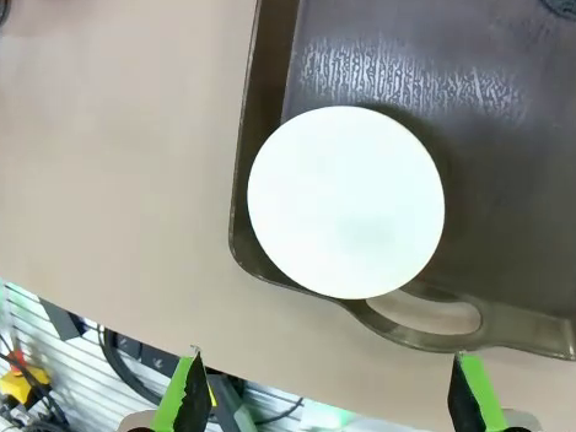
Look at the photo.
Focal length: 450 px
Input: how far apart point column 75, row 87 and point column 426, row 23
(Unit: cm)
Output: 28.6 centimeters
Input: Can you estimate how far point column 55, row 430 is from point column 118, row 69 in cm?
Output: 72.9 centimeters
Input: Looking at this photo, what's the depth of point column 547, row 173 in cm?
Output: 25.4 centimeters
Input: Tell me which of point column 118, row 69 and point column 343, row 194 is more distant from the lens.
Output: Point column 118, row 69
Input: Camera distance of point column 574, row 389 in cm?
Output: 29.3 centimeters
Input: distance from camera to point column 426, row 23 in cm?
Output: 25.0 centimeters
